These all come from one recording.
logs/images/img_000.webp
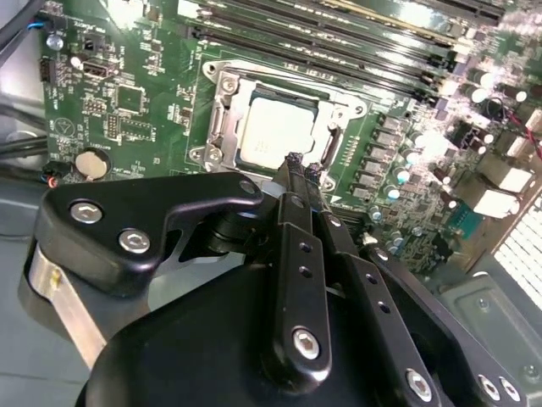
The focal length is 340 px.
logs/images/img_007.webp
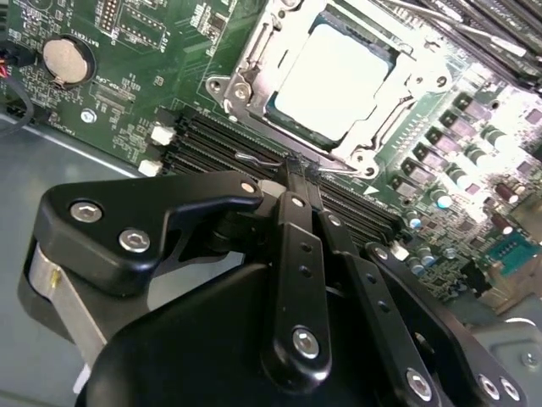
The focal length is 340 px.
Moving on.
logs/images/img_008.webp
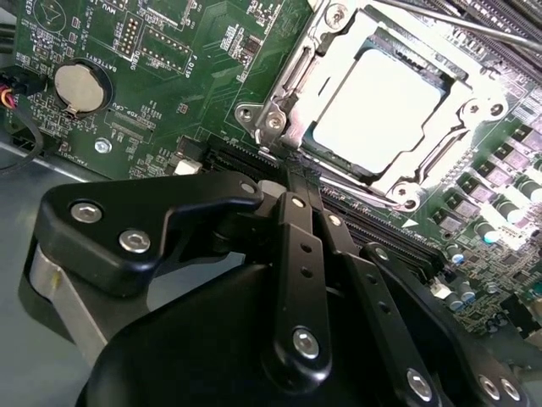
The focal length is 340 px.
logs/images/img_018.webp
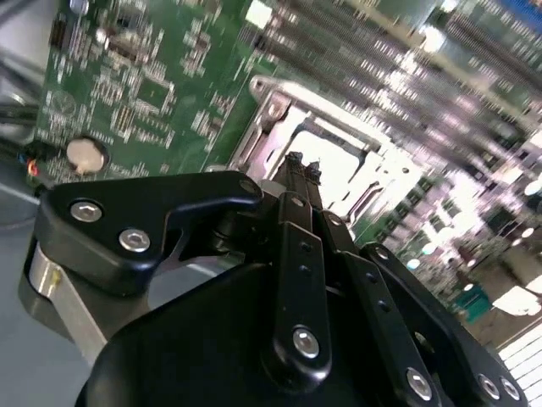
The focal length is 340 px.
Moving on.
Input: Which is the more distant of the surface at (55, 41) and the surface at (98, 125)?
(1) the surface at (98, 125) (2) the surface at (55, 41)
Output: 1
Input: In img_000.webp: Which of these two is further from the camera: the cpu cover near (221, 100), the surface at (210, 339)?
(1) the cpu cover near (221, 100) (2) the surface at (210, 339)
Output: 1
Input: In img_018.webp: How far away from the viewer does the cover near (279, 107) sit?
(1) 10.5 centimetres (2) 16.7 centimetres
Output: 2
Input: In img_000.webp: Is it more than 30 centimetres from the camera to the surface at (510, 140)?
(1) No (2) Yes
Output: 1
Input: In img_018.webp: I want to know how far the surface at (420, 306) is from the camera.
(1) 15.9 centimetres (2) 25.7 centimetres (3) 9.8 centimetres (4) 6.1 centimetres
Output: 3
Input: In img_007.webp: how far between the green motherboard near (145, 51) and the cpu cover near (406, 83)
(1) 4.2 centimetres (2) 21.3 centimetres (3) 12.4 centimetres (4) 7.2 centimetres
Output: 3
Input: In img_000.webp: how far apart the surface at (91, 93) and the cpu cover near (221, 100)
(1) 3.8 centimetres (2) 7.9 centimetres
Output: 2
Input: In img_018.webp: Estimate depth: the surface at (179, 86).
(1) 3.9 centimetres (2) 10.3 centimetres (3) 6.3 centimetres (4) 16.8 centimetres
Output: 4
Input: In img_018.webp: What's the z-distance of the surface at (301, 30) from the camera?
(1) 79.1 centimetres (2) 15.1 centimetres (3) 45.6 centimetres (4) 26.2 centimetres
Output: 2
